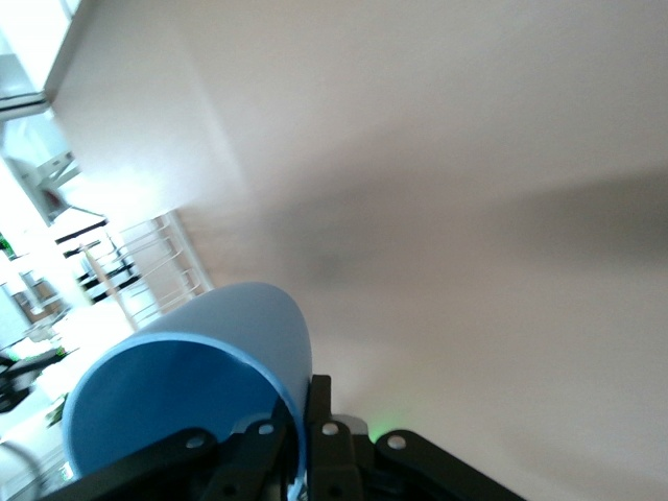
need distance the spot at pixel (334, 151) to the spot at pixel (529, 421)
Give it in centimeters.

40.5 centimeters

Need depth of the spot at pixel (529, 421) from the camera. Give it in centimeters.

48.5 centimeters

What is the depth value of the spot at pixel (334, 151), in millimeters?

498 millimeters

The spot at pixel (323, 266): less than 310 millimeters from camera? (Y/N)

N

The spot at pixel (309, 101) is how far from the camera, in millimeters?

487 millimeters

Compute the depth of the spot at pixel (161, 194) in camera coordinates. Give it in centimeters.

88.7 centimeters

